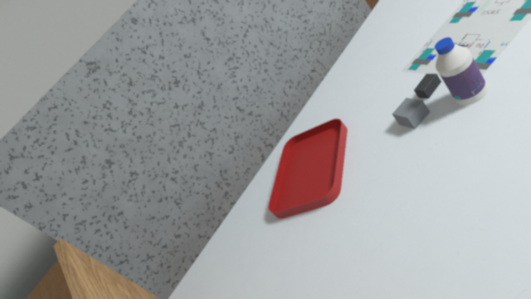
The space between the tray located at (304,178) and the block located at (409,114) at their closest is 13cm.
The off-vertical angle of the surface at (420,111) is 1 deg.
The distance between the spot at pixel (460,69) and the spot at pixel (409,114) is 12cm.
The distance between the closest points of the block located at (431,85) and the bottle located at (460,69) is 5cm.
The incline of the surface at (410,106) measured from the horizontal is 1 deg.
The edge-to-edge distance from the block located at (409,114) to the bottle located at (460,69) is 5cm.
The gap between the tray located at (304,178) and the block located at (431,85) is 17cm.
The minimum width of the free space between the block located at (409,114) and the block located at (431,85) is 3cm.
